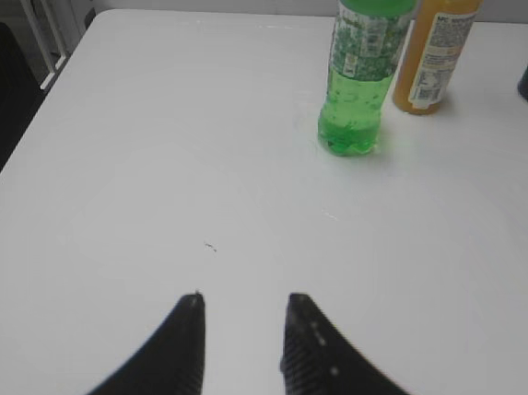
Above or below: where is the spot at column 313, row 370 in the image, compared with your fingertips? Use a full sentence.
The spot at column 313, row 370 appears below the fingertips in the image.
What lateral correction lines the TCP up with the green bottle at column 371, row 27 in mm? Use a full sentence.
Centering the tool tip on the green bottle calls for a sideways translation of 101 mm right.
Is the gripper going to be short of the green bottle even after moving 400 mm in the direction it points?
no
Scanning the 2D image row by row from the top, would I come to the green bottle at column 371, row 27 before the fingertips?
Yes.
